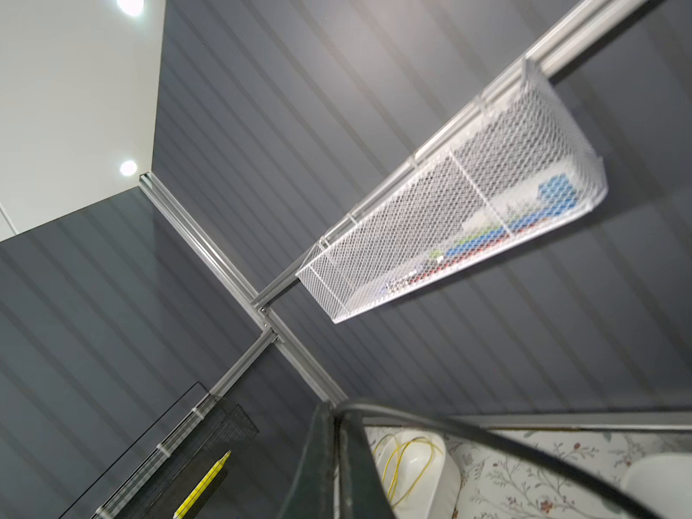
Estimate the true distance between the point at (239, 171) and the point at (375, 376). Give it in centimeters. 58.1 cm.
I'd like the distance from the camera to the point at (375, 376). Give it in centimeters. 77.8 cm.
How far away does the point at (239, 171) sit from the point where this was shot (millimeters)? 627 mm.
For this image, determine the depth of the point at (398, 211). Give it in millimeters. 372 mm.
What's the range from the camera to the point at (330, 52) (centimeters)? 39.0 cm.
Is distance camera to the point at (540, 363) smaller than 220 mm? No.
